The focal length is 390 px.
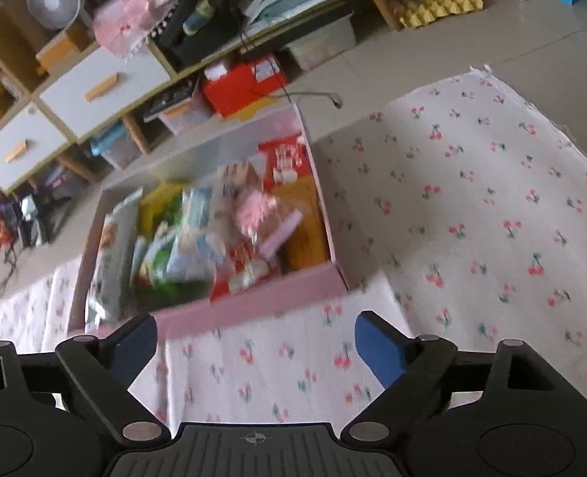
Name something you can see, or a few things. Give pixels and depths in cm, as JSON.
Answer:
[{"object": "cloth", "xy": [514, 205], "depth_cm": 25.8}]

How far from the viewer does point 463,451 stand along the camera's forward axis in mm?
51

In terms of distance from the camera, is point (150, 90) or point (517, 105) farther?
point (150, 90)

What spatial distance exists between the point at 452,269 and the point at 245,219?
0.514 ft

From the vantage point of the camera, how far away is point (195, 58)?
926mm

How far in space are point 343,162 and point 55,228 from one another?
3.935 ft

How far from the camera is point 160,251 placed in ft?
1.014

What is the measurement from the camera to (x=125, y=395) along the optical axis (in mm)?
65

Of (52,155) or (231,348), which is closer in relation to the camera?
(231,348)

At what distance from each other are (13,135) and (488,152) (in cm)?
124.0

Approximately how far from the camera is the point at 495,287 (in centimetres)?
23.6

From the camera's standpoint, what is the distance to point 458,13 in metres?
0.950

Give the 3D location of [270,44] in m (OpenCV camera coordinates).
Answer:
(-0.054, -0.522, 0.949)

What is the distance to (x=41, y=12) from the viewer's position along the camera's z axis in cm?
79.0

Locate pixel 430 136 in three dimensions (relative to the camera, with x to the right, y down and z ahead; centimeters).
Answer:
(12.7, -9.2, 33.0)

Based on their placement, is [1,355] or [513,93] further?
[513,93]

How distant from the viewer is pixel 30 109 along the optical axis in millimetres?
895

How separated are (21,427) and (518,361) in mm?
106
